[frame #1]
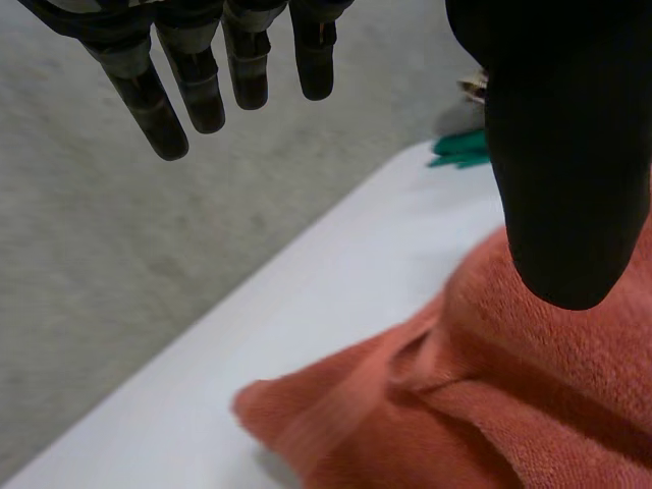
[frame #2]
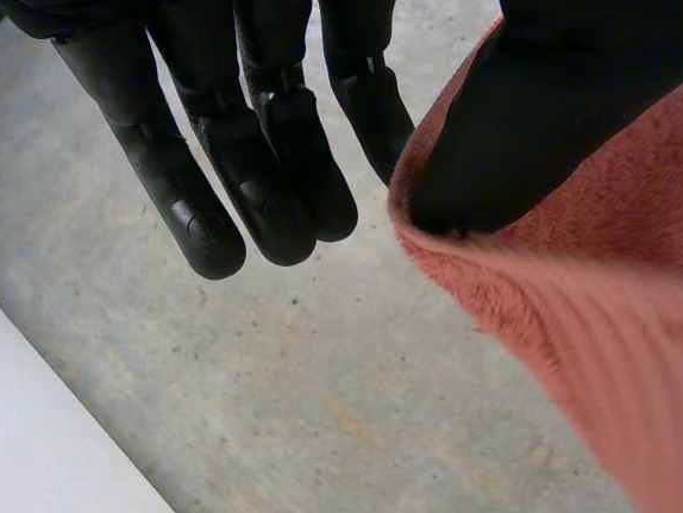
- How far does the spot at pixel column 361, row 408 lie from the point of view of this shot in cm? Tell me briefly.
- The camera is 51.9 centimetres from the spot at pixel column 361, row 408.
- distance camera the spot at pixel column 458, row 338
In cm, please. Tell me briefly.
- That's 50.1 centimetres.
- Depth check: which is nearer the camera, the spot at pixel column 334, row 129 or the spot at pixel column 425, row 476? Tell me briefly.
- The spot at pixel column 425, row 476.
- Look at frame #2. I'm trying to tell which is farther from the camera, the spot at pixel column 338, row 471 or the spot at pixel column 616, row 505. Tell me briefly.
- the spot at pixel column 338, row 471
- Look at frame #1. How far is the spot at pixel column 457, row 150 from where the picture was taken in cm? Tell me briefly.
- About 66.8 centimetres.
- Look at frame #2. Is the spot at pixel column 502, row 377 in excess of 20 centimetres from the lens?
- yes
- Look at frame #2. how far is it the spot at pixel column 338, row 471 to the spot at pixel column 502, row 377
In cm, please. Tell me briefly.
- ~20.9 centimetres
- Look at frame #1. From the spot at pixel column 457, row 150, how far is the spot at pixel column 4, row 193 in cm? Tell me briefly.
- Straight line: 66.2 centimetres.
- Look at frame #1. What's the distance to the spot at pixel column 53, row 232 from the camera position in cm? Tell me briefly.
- That's 54.7 centimetres.
